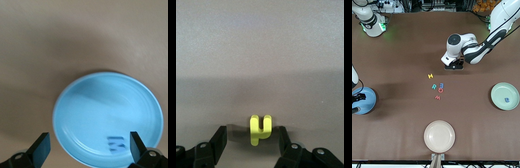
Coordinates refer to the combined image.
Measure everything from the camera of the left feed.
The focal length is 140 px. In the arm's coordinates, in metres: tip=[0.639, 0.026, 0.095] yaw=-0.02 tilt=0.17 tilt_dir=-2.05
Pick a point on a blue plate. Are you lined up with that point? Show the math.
Blue plate: at (102, 101)
Where the gripper would land: (96, 102)
Offset right in the image: about 0.011 m
Offset up in the image: about 0.003 m
Image right, in the arm's axes = (cos(yaw), sin(yaw)) = (cos(-0.02), sin(-0.02)) = (1.000, -0.020)
Image up, in the arm's axes = (-sin(yaw), cos(yaw)) = (0.020, 1.000)
Move = offset right * image right + offset up * image up = 0.011 * (1.000, -0.020) + 0.003 * (0.020, 1.000) = (0.011, 0.003) m
New position = tip + move = (0.639, 0.026) + (0.011, 0.003) = (0.650, 0.029) m
Distance to move = sqrt(0.011^2 + 0.003^2) = 0.011 m
Lined up (within 0.02 m)? 0.011 < 0.02, so yes
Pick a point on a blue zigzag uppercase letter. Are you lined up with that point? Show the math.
Blue zigzag uppercase letter: at (115, 143)
Where the gripper would land: (96, 102)
Offset right in the image: about 0.037 m
Offset up in the image: about -0.086 m
Image right, in the arm's axes = (cos(yaw), sin(yaw)) = (cos(-0.02), sin(-0.02)) = (1.000, -0.020)
Image up, in the arm's axes = (-sin(yaw), cos(yaw)) = (0.020, 1.000)
Move = offset right * image right + offset up * image up = 0.037 * (1.000, -0.020) + (-0.086) * (0.020, 1.000) = (0.035, -0.087) m
New position = tip + move = (0.639, 0.026) + (0.035, -0.087) = (0.674, -0.061) m
Distance to move = sqrt(0.035^2 + (-0.087)^2) = 0.094 m
Lined up (within 0.02 m)? 0.094 >= 0.02, so no
